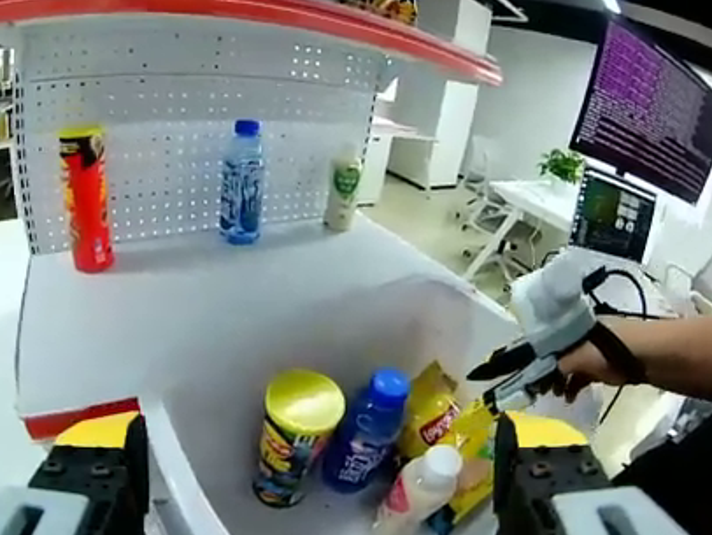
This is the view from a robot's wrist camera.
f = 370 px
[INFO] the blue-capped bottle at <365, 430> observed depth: 352 mm
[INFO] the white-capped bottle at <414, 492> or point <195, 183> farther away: Point <195, 183>
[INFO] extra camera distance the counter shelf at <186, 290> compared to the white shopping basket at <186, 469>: 268 mm
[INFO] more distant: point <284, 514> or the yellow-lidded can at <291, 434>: Point <284, 514>
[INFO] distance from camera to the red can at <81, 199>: 385 mm
